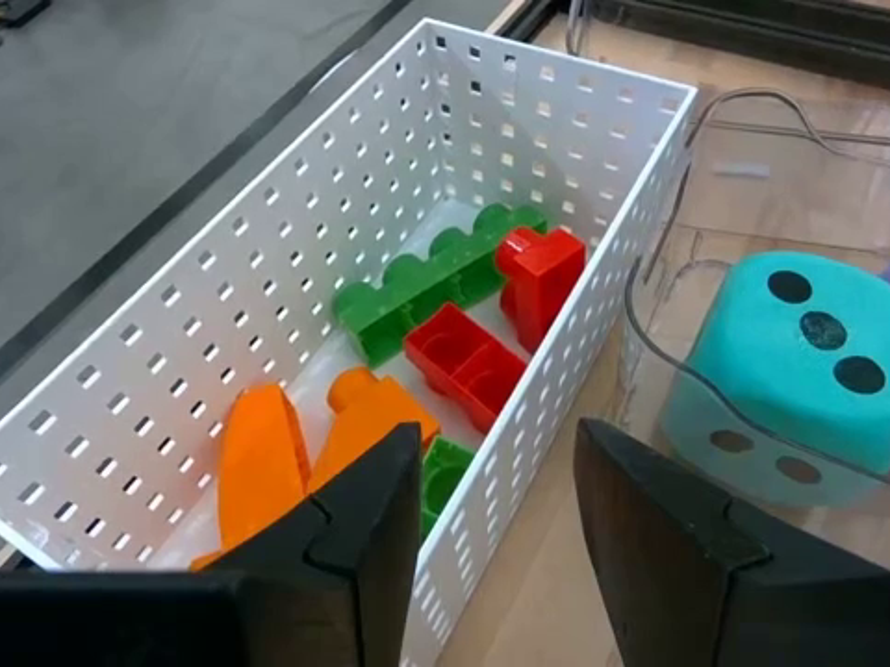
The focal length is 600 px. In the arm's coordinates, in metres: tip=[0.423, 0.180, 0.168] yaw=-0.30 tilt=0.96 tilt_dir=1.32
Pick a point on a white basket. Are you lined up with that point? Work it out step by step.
White basket: pixel (221, 371)
Spot straight below the gripper: (502, 622)
Error right in the image ≈ -0.121 m
Error up in the image ≈ 0.096 m
Image right, in the arm's axes = (cos(yaw), sin(yaw)) = (cos(-0.30), sin(-0.30)) = (0.955, -0.296)
Image up, in the arm's axes = (-sin(yaw), cos(yaw)) = (0.296, 0.955)
Move = error right × image right + error up × image up = -0.121 × (0.955, -0.296) + 0.096 × (0.296, 0.955) = (-0.087, 0.127) m
New position = tip + move = (0.423, 0.180) + (-0.087, 0.127) = (0.336, 0.307) m
Distance to move = √((-0.087)² + 0.127²) = 0.154 m
Lined up (within 0.02 m)? 0.154 ≥ 0.02, so no
